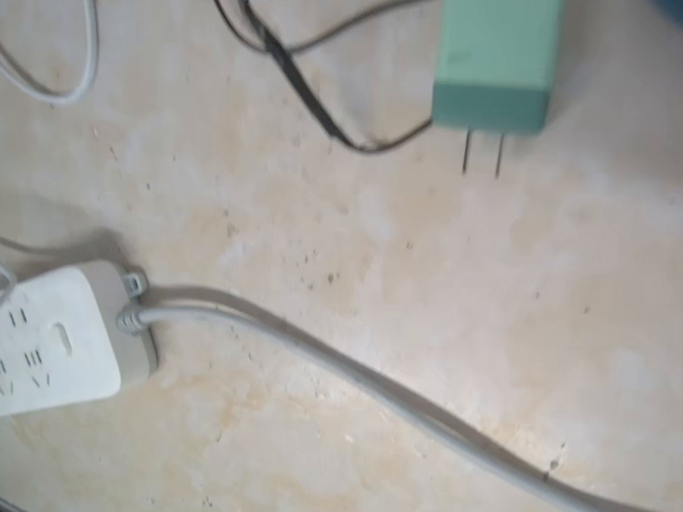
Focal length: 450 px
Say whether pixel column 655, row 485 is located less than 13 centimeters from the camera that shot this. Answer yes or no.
no
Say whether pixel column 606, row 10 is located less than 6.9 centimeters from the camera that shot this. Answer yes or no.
no
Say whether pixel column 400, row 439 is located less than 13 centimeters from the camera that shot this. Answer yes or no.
no
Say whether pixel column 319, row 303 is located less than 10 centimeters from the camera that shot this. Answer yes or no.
no
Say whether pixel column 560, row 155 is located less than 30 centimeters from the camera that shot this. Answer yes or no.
yes
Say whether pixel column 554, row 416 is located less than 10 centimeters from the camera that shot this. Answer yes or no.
no
